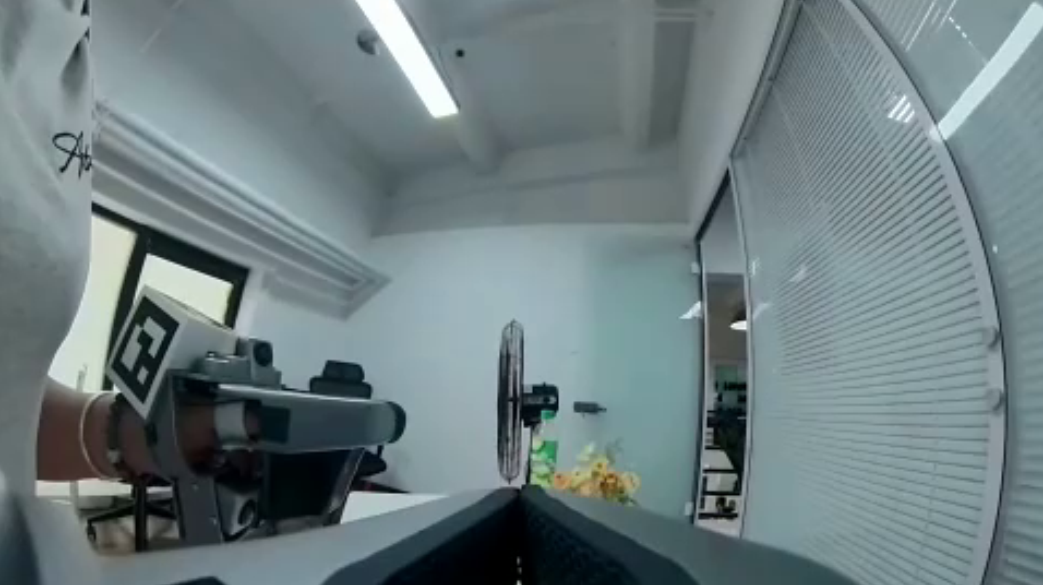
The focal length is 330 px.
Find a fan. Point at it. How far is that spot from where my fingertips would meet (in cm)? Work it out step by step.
Where the fingertips would meet: pixel (501, 481), depth ≈ 10.7 cm
Fan: pixel (522, 407), depth ≈ 152.8 cm
Ahead = object depth − fingertip depth = 152.8 − 10.7 = 142.1 cm
Right of the fingertips ≈ 0.9 cm
Down from the fingertips ≈ 32.6 cm
Straight-line distance = √(ahead² + right² + down²) = √(142.1² + 0.9² + 32.6²) = 145.8 cm
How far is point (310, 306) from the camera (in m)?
2.74
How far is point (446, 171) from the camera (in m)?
3.25
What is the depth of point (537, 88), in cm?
238.0
